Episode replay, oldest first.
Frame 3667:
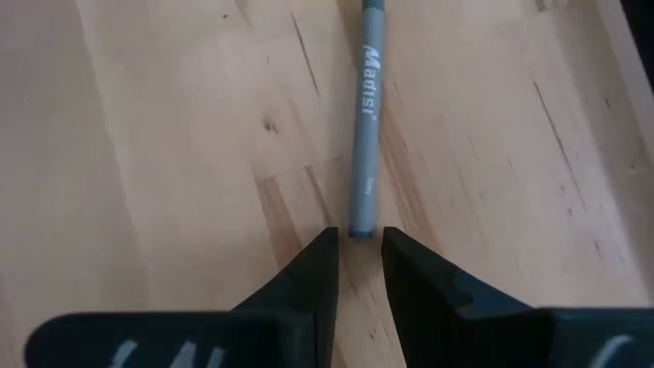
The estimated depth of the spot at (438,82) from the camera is 11 cm.
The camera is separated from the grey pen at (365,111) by 11 cm.
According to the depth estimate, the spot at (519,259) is 11 cm from the camera.
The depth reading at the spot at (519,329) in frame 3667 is 4 cm.
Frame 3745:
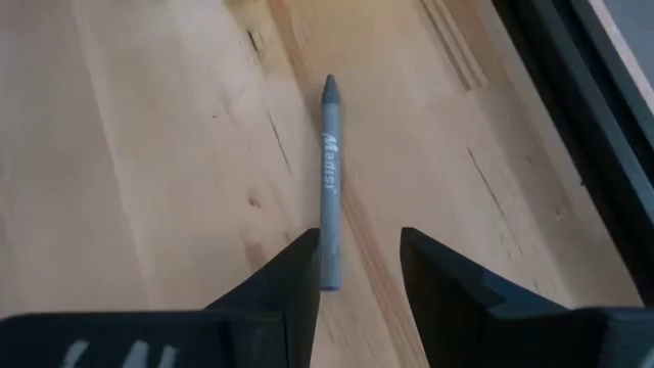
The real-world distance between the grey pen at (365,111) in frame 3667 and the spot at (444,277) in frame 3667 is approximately 6 cm.
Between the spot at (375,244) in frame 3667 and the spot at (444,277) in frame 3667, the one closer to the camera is the spot at (444,277) in frame 3667.
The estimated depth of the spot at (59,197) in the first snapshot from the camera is 11 cm.
